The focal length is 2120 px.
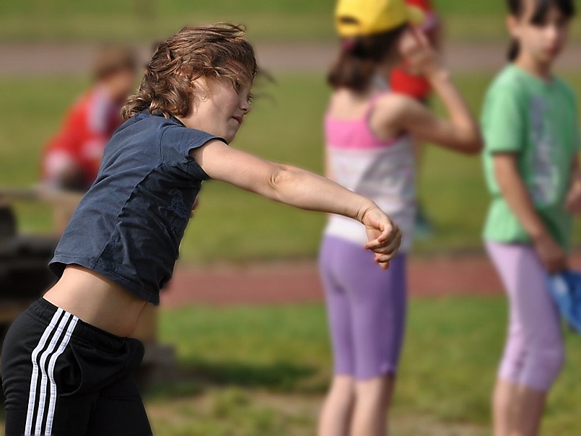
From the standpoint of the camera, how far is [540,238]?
8.65 metres

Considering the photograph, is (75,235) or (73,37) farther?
(73,37)

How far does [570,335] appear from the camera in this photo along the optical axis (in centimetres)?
1412

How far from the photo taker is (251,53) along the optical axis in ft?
19.2

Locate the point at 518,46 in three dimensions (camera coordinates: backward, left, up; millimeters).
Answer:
(-9218, -990, 744)

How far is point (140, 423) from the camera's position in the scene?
5.98m

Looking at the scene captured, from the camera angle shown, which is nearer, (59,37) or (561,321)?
(561,321)

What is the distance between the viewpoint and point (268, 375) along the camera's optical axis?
12.5 m

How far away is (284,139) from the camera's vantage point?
1459 inches

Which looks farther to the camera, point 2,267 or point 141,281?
point 2,267

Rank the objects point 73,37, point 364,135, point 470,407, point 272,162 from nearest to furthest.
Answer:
point 272,162
point 364,135
point 470,407
point 73,37

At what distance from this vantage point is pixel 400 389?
11.9 meters

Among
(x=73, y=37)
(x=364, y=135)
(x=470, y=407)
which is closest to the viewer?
(x=364, y=135)

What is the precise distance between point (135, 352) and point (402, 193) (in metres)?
2.72

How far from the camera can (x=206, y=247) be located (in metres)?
20.0

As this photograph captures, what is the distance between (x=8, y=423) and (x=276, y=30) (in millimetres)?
65653

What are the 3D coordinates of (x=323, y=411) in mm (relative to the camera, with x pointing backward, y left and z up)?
(-8906, -139, -810)

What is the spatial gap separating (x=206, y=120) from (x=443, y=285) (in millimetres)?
11866

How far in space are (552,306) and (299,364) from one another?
4.30m

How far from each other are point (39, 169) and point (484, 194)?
7.49 metres

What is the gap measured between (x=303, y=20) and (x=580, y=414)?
2693 inches

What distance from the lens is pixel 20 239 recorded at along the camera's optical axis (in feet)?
38.7

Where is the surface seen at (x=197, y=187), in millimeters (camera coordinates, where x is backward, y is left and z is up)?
(-5750, 252, 83)
